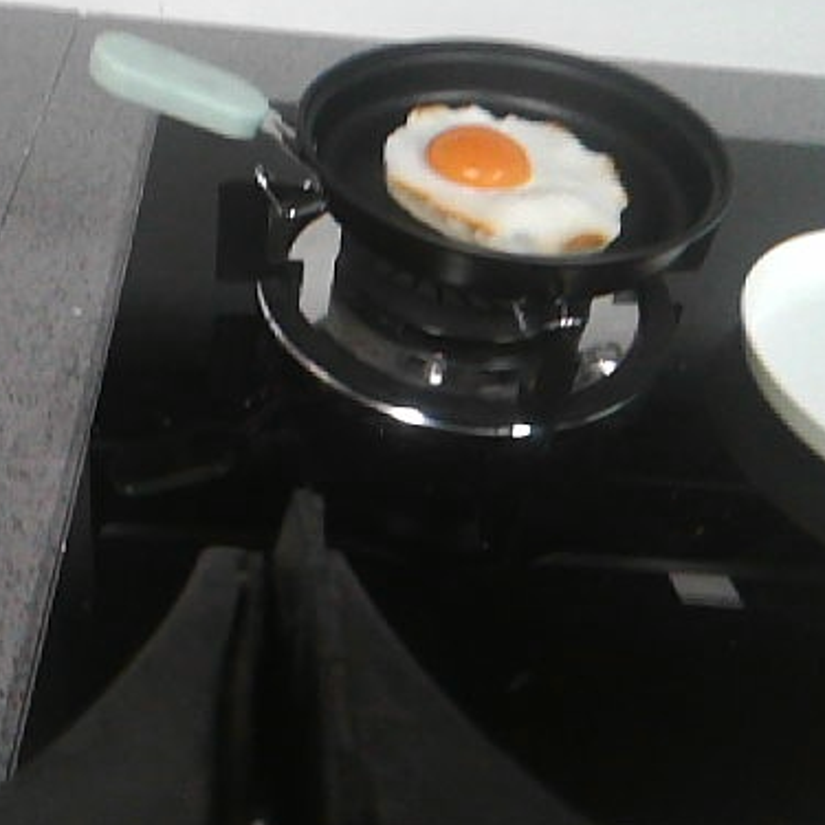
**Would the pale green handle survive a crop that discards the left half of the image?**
no

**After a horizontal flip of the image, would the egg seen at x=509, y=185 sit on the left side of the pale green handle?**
yes

